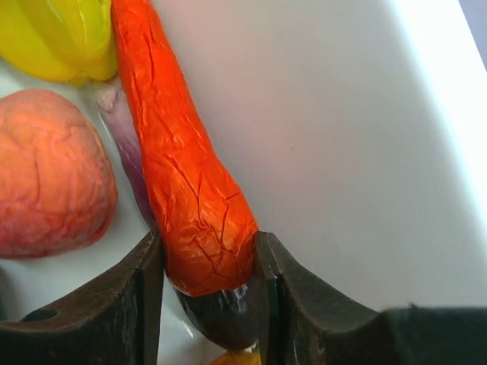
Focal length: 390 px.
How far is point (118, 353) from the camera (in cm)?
7.6
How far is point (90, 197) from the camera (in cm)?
13.8
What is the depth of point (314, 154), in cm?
12.9
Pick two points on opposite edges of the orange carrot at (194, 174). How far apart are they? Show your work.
Physical span ≈ 11.6 cm
Endpoints: (154, 9), (222, 290)
Span in pixels = √((222 - 154)² + (290 - 9)²) = 289 px
